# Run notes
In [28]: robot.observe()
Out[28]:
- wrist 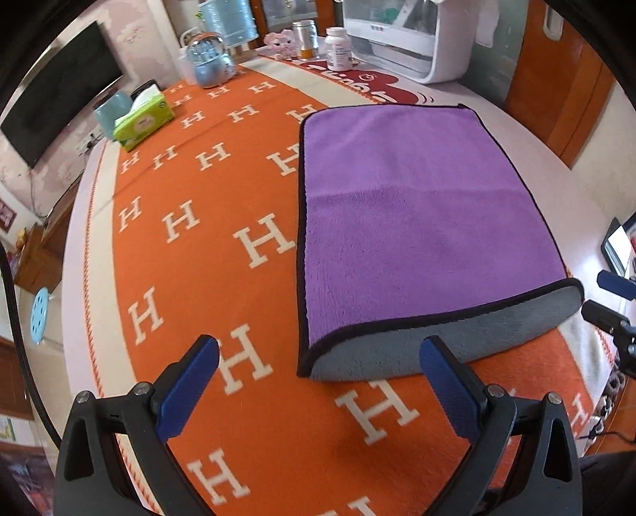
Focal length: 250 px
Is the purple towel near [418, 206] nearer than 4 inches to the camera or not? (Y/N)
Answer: N.
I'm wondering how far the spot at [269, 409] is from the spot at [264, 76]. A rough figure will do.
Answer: Around 23 inches.
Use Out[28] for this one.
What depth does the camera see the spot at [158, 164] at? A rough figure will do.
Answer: Around 12 inches.
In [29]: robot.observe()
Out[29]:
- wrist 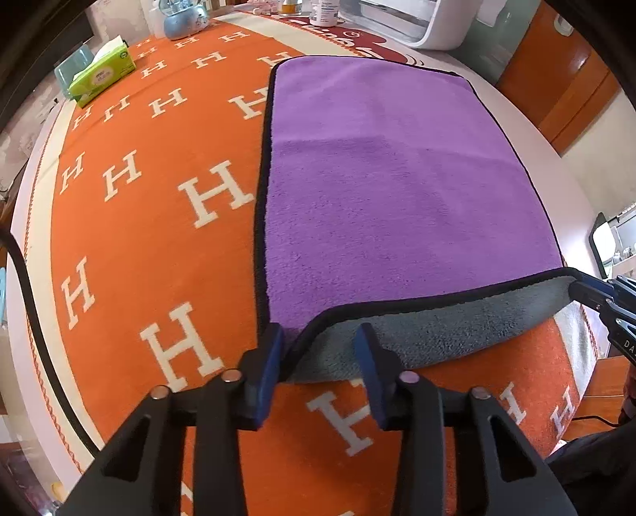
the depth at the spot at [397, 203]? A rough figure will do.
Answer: Around 6 inches.
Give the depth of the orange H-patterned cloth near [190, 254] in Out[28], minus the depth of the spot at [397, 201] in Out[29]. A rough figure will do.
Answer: 3 inches.
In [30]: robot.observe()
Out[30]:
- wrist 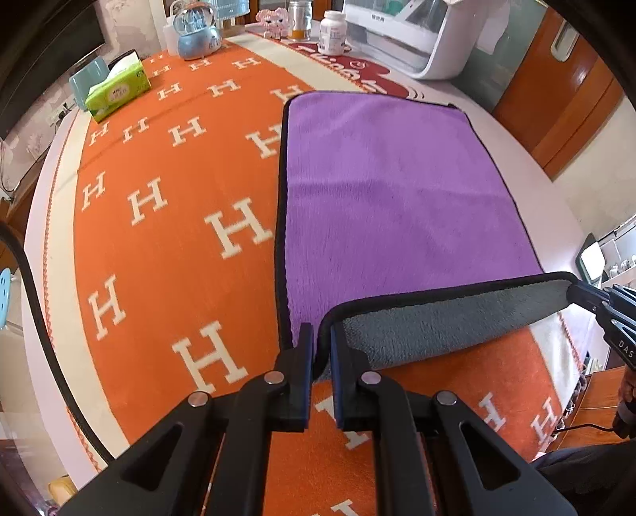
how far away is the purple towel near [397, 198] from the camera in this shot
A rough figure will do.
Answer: Around 8 inches.
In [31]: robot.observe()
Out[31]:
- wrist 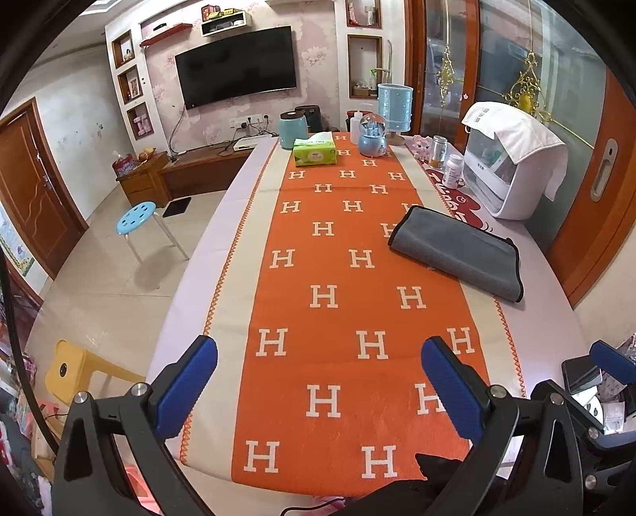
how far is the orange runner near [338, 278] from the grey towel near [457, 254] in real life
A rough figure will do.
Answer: Around 10 inches.
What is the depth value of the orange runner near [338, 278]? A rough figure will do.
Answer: Around 17 inches.
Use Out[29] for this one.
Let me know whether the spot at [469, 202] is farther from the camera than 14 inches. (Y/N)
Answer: N.
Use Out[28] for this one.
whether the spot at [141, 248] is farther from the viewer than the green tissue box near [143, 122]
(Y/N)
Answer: N.
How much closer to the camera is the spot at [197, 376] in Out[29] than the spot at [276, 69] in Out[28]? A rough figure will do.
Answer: 12 inches.
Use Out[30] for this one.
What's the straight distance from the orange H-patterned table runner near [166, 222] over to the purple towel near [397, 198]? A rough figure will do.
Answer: Around 8 inches.
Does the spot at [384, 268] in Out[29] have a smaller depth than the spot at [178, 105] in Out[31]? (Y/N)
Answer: Y.
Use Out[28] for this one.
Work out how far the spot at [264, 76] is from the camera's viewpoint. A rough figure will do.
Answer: Around 16 inches.
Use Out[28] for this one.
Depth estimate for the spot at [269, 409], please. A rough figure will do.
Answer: Around 6 inches.
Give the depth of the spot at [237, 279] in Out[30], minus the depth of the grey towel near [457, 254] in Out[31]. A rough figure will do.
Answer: -10 inches.
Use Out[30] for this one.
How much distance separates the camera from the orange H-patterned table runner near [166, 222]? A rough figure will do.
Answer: Around 8 inches.
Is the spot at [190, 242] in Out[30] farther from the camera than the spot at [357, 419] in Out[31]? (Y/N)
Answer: N.
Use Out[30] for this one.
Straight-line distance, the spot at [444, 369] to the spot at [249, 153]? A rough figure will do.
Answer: Around 11 inches.
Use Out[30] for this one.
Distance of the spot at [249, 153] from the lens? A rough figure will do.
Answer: Around 9 inches.
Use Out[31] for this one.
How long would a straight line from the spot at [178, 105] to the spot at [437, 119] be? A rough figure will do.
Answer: Around 92 inches.
